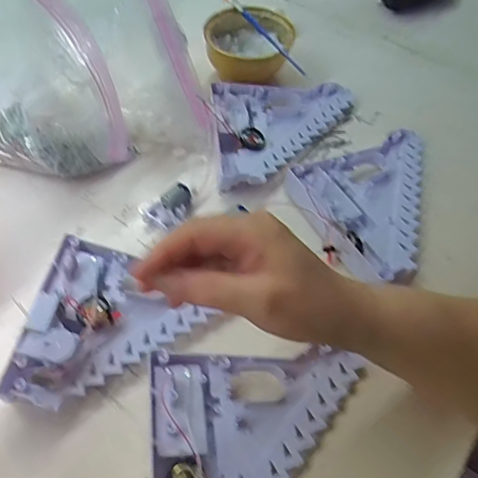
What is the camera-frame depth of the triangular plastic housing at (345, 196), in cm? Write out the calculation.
Edges: (394, 131), (393, 281)
Actual size parallel to the image plane ≈ 13.6 cm
Size in pixels = sqrt((394 - 393)^2 + (281 - 131)^2) = 150 px
Focal length ≈ 480 px
Distance from the camera = focal length * actual size / size in pixels = 480 * 13.6 / 150 = 43.5 cm
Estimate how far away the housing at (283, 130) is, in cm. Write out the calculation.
Edges: (212, 102), (354, 102)
Actual size parallel to the image plane ≈ 14.5 cm
Size in pixels = 354 - 212 = 142 px
Distance from the camera = focal length * actual size / size in pixels = 480 * 14.5 / 142 = 49.0 cm
